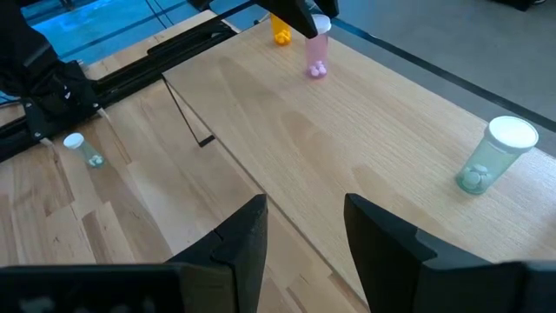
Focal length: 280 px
> To make the teal bottle at (491,158) as far from the camera as the pink bottle at (317,50), which way would the teal bottle at (491,158) need to move, toward the camera or away from the camera?
away from the camera
> Which has less clearance from the photo's bottom edge, the pink bottle at (317,50) or the teal bottle at (491,158)?
the teal bottle
> If you cropped inward from the left edge of this photo, which would be cut off first, the teal bottle at (491,158) or the pink bottle at (317,50)?
the pink bottle
> In the camera image, with column numbers increasing leftward, does the teal bottle at (491,158) have a larger or smaller column number than the gripper?
smaller
> Assuming the pink bottle at (317,50) and the teal bottle at (491,158) were identical in real size, which would cover more pixels, the pink bottle at (317,50) or the teal bottle at (491,158)?
the teal bottle
